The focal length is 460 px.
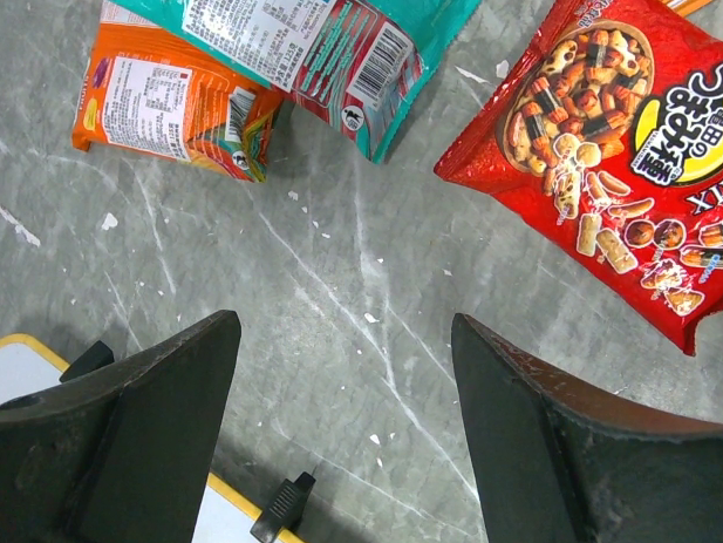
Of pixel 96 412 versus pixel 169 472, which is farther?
pixel 169 472

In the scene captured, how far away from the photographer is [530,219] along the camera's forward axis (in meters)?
0.215

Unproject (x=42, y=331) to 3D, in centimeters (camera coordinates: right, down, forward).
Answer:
(-22.8, 4.3, 32.5)

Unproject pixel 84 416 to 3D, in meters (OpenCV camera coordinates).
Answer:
(-0.042, 0.022, 0.070)

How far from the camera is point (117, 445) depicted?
78mm

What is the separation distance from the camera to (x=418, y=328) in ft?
0.802

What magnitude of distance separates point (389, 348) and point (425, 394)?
0.031 metres

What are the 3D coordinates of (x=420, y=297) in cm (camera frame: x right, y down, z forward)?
(3.1, 1.4, 24.4)

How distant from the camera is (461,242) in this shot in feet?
0.776

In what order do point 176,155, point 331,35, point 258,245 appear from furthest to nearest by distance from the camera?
point 258,245 > point 176,155 > point 331,35

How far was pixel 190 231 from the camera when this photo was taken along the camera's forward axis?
285 mm

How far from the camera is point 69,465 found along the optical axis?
0.065m

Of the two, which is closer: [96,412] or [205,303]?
[96,412]

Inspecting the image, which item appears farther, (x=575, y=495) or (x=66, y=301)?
(x=66, y=301)

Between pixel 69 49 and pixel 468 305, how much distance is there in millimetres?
314

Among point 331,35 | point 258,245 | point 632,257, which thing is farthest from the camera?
point 258,245

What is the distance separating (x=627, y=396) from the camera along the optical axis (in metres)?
0.216

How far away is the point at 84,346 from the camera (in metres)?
0.314

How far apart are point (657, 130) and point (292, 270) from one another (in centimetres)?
18.8

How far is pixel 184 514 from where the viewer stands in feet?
0.353

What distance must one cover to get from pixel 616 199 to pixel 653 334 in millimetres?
71

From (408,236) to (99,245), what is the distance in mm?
212

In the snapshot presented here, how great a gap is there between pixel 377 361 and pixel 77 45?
292 millimetres
